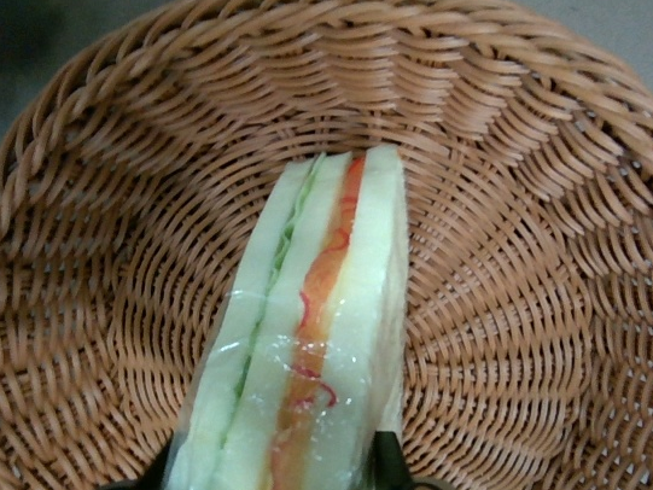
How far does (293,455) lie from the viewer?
11.6cm

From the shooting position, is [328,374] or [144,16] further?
[144,16]

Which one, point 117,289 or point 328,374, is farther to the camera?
point 117,289

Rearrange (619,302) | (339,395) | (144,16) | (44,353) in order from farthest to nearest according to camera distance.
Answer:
(44,353) → (619,302) → (144,16) → (339,395)

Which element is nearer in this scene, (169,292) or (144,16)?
(144,16)

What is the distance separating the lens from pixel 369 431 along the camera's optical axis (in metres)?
0.132

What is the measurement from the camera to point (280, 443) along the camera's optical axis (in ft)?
0.382

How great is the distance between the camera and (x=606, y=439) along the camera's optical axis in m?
0.187

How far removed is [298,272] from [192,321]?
0.093 m

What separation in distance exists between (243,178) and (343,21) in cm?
7.7

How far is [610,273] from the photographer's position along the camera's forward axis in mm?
174

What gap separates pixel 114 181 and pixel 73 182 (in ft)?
0.047

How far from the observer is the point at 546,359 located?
0.639ft

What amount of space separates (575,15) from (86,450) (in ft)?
0.914

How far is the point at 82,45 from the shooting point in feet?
0.672

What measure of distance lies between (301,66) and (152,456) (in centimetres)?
19.3

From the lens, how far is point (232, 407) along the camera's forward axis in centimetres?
12.1

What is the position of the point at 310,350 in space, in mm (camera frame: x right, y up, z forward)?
(-4, -29, 127)

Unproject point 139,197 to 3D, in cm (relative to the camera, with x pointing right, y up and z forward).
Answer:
(-7.8, 2.0, 19.9)

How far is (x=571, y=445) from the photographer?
19.9cm

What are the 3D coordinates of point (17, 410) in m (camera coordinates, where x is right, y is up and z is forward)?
(-0.128, -0.069, 0.195)

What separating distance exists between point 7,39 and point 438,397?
242 millimetres

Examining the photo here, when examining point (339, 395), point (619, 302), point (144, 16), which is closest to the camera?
point (339, 395)
